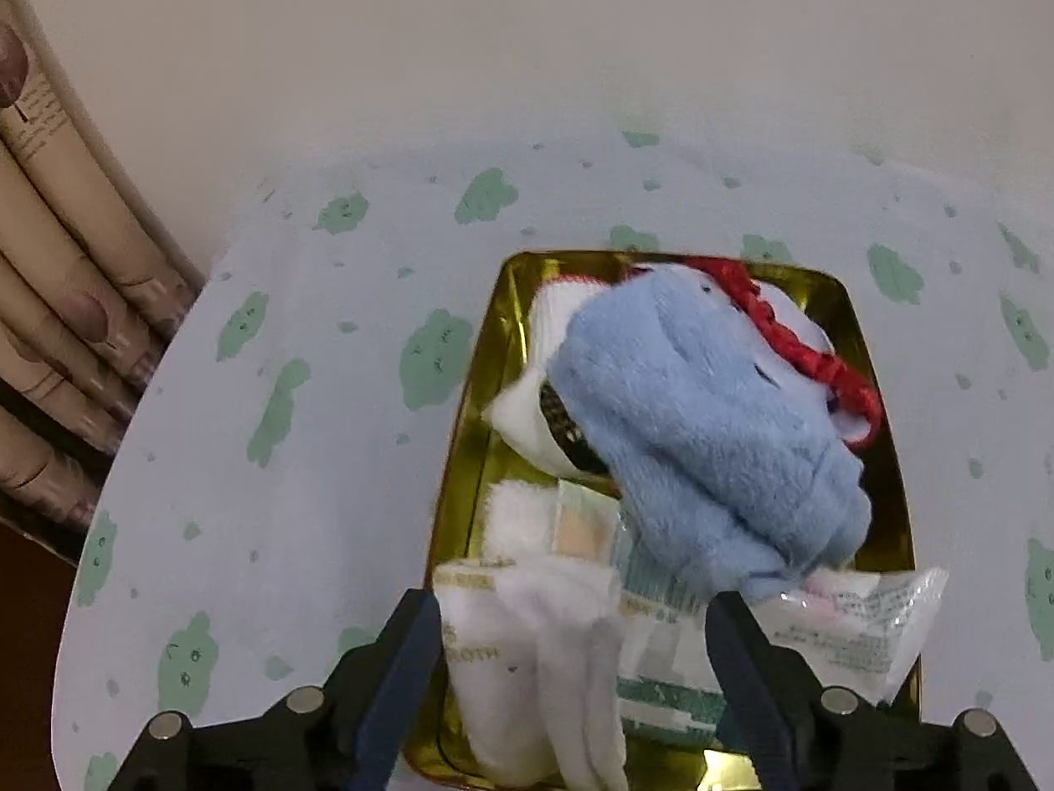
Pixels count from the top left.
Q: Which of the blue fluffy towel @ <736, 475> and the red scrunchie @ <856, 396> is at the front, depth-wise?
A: The blue fluffy towel.
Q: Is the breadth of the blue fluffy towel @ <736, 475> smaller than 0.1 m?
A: Yes.
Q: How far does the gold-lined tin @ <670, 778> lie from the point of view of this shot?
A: Approximately 16.3 cm.
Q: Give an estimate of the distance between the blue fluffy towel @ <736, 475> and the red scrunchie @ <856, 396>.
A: Approximately 8.8 cm.
